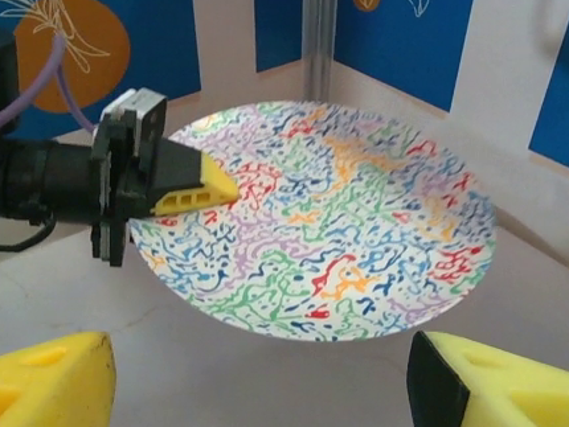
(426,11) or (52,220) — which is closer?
(52,220)

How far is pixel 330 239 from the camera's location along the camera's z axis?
0.356 metres

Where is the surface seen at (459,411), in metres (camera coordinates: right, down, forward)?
(0.025, 0.028, 0.077)

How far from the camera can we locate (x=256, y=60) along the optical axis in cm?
85.2

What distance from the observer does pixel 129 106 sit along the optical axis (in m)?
0.384

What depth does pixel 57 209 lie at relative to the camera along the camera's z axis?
331mm

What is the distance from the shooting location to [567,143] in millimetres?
643

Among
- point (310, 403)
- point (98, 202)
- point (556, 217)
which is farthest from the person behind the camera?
point (556, 217)

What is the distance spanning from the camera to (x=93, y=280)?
0.667m

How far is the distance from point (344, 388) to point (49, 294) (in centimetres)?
37.8

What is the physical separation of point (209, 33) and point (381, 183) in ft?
1.590

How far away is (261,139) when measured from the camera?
0.421 meters

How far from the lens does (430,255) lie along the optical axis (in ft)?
1.135

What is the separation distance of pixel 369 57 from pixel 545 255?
396mm

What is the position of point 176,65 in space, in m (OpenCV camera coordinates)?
(-0.163, -0.224, 0.762)

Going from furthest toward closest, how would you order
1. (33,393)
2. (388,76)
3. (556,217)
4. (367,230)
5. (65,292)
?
(388,76) > (556,217) > (65,292) > (367,230) > (33,393)

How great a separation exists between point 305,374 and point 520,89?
1.441ft

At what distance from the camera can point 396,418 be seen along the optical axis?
1.745ft

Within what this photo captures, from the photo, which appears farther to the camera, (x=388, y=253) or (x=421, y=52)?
(x=421, y=52)

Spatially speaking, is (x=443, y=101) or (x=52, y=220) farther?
(x=443, y=101)

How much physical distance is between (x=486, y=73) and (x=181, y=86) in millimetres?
438

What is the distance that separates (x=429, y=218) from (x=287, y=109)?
0.157m

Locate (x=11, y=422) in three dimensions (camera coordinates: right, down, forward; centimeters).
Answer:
(-3.3, 2.5, 6.2)
